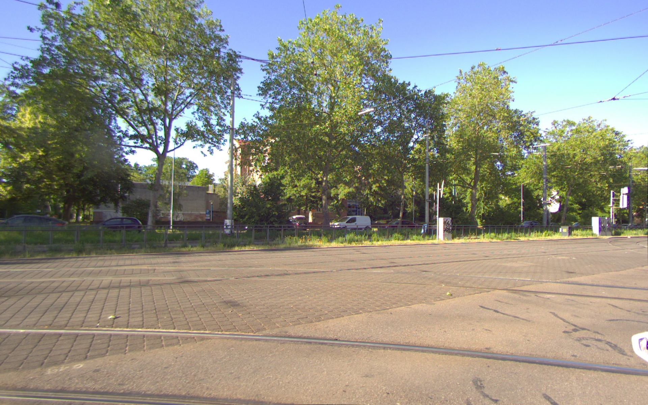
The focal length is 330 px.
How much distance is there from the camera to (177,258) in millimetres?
9874

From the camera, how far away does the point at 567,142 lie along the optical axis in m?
48.5

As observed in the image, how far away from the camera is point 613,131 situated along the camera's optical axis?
5435cm

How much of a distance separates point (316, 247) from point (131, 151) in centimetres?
1867

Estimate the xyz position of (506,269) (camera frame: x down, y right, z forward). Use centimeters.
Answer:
(164, 478, 881)

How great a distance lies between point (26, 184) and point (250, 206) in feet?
72.4

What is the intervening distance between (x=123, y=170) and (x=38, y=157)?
9.70m

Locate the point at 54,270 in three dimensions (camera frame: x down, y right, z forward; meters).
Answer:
(1.42, -6.16, 7.52)

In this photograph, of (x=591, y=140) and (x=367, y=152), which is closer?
(x=367, y=152)

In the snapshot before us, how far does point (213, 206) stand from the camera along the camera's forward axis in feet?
218

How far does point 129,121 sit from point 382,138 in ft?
79.4

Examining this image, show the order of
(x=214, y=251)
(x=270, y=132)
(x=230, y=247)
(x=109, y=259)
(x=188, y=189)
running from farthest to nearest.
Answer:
(x=188, y=189)
(x=270, y=132)
(x=230, y=247)
(x=214, y=251)
(x=109, y=259)

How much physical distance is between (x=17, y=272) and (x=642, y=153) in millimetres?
90631

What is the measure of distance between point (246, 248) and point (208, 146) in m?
19.5

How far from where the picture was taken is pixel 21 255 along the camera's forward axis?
9706 mm

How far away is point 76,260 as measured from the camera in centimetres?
920

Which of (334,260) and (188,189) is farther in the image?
(188,189)

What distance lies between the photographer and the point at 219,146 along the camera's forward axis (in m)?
29.8

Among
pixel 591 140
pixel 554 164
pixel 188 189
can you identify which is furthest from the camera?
pixel 188 189

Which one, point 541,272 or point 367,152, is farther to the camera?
point 367,152

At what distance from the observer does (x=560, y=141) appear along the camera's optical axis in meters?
48.8

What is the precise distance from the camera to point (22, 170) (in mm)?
31334

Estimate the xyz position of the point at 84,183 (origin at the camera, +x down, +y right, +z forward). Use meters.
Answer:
(-2.17, -25.62, 35.15)
